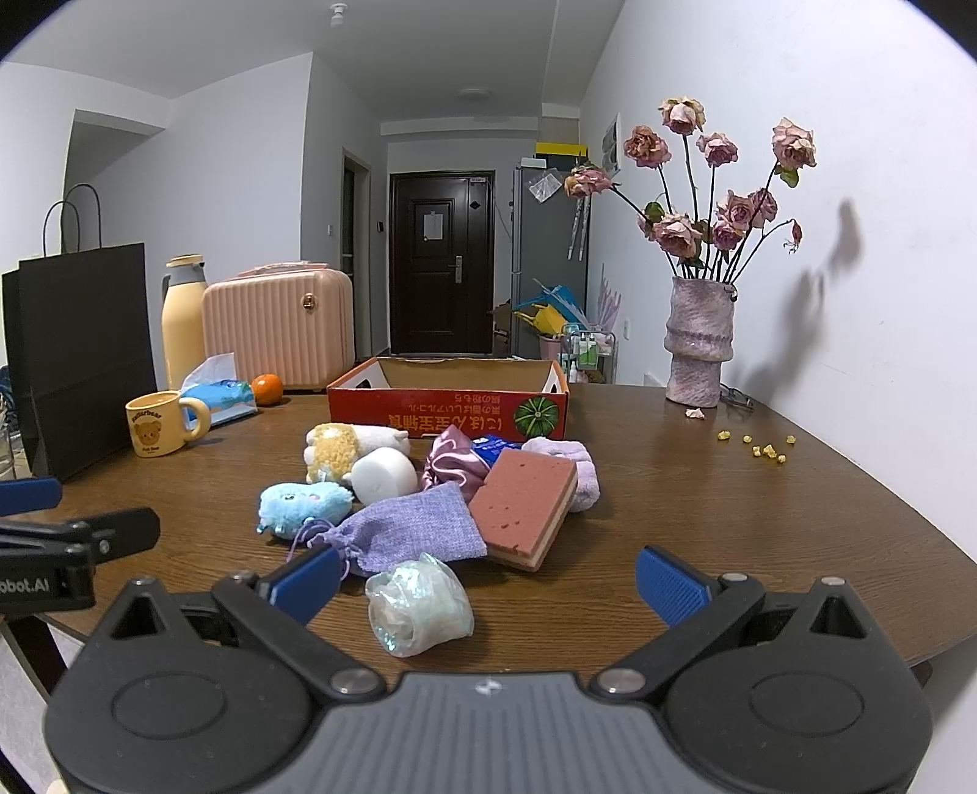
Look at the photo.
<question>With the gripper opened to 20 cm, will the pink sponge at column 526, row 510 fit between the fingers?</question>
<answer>Yes</answer>
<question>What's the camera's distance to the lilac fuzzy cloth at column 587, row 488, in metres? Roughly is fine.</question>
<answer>0.42 m</answer>
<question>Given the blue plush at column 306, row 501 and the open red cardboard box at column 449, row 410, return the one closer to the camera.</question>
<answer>The blue plush</answer>
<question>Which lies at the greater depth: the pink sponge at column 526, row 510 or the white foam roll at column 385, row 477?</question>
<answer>The white foam roll</answer>
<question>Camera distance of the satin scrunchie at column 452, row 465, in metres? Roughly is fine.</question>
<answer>0.44 m</answer>
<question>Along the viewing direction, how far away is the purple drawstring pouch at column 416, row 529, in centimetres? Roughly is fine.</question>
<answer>33 cm</answer>
